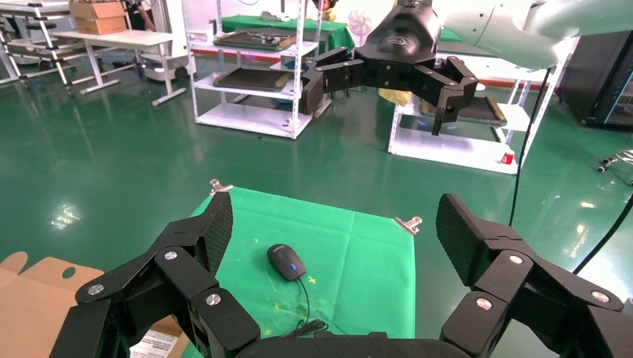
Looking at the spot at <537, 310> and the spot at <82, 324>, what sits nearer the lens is the spot at <82, 324>.
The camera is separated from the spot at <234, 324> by 8 centimeters.
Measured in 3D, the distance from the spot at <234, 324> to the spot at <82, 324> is 4 centimeters.
